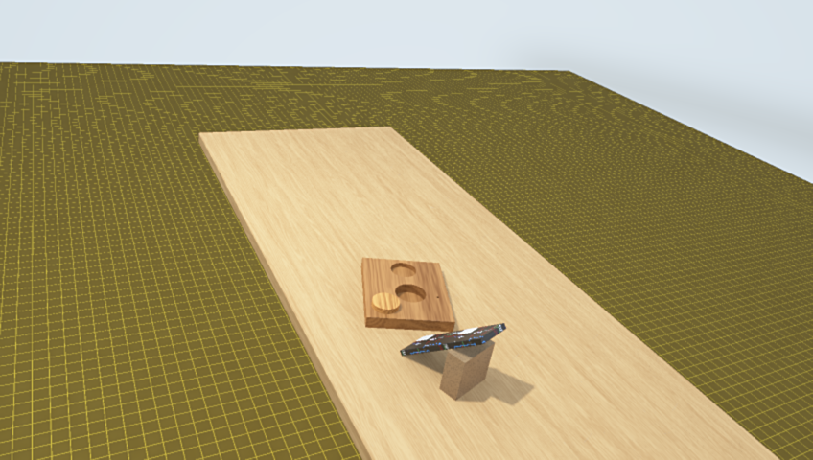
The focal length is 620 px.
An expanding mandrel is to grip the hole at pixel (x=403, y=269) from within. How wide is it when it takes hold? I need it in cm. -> 5
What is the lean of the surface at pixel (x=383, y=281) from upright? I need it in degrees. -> 90
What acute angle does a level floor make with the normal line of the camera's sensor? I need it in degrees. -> 29
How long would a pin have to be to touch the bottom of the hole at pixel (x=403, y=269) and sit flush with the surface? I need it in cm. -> 1
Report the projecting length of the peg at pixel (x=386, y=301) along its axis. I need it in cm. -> 1
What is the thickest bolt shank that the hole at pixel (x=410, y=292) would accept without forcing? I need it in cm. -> 5
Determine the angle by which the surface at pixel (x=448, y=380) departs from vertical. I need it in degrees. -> 0
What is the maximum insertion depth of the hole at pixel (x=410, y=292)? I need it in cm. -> 2
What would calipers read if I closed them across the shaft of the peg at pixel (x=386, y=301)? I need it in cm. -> 5
